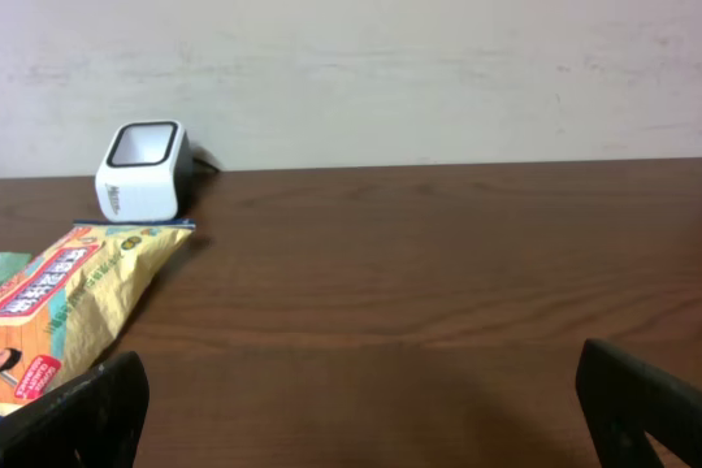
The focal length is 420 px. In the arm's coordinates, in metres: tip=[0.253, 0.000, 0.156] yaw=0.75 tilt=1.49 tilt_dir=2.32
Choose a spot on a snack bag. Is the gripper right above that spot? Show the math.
Snack bag: at (33, 337)
Going straight down, the gripper lands: below the image
Error right in the image: about -0.219 m
Error up in the image: about 0.142 m
Image right, in the arm's axes = (cos(yaw), sin(yaw)) = (cos(0.75), sin(0.75)) = (0.732, 0.682)
Image up, in the arm's axes = (-sin(yaw), cos(yaw)) = (-0.682, 0.732)
Move = error right * image right + error up * image up = -0.219 * (0.732, 0.682) + 0.142 * (-0.682, 0.732) = (-0.257, -0.045) m
Goal = tip + move = (0.253, 0.000) + (-0.257, -0.045) = (-0.004, -0.045) m
Length of the move = sqrt((-0.257)^2 + (-0.045)^2) = 0.261 m
Lined up (within 0.02 m)? 0.261 >= 0.02, so no
